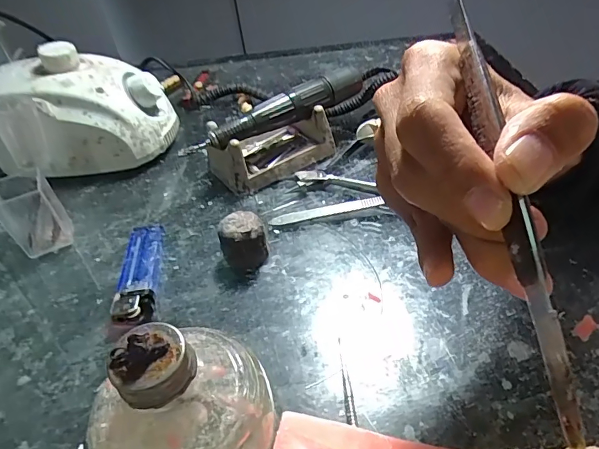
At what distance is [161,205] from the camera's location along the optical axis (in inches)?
14.38

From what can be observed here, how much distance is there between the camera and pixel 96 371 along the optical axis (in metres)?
0.252

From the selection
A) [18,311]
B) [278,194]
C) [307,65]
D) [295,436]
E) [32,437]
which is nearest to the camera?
[295,436]

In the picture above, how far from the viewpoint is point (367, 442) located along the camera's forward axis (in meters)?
0.198

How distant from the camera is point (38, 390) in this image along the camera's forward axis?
24.6cm

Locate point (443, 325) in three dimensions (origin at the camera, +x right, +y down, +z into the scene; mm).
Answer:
(83, 58, 249)

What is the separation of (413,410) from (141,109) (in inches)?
12.96

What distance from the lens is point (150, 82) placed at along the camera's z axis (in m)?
0.396

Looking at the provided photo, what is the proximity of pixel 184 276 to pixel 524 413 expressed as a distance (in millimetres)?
216

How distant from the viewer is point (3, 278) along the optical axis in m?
0.318

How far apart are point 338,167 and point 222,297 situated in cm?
15.8

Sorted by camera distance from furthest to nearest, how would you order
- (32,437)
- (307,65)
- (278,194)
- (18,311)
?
(307,65) → (278,194) → (18,311) → (32,437)

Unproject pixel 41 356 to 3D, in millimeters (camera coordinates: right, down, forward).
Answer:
(-151, 77, 263)

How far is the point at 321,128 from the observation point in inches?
14.86

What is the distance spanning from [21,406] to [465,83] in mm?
268

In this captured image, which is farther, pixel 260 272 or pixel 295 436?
pixel 260 272

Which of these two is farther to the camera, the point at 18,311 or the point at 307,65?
the point at 307,65

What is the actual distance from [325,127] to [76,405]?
26.9 cm

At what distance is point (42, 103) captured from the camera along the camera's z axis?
1.207ft

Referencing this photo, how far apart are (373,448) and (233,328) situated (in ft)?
0.352

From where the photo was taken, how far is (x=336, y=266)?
29.2cm

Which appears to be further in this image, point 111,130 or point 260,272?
point 111,130

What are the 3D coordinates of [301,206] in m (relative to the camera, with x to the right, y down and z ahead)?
(0.002, -0.014, 0.345)
